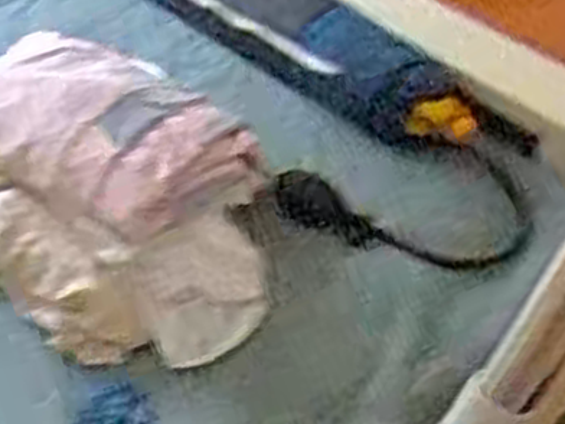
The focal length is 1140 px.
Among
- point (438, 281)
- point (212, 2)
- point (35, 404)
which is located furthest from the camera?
point (212, 2)

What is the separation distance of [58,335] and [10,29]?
44.0 cm

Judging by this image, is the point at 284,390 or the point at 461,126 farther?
the point at 461,126

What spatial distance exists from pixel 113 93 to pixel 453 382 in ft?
1.227

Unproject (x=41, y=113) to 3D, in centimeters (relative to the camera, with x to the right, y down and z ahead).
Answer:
(-19.9, -8.1, 92.9)

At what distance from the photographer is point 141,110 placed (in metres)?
0.964

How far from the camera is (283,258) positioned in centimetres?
95.0

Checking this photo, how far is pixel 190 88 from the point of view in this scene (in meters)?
1.026

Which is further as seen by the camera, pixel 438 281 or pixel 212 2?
pixel 212 2

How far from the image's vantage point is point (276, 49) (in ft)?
3.560

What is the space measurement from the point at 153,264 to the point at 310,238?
14.2 centimetres

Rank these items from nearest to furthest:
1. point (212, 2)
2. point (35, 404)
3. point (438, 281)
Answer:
point (35, 404)
point (438, 281)
point (212, 2)

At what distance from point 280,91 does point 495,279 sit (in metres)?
0.255

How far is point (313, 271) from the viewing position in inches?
37.29

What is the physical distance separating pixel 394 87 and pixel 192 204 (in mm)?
234

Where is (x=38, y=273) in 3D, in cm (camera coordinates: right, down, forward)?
(-19.6, 4.9, 91.1)

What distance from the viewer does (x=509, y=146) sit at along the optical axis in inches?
40.11

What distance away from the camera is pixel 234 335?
0.901 metres

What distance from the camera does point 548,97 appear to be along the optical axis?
3.382 feet

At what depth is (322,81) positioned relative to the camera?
105.1 centimetres

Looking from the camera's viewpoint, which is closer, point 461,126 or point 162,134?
point 162,134

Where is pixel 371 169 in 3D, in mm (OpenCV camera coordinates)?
(78, -37, 1009)

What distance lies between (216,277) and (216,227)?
1.79 inches
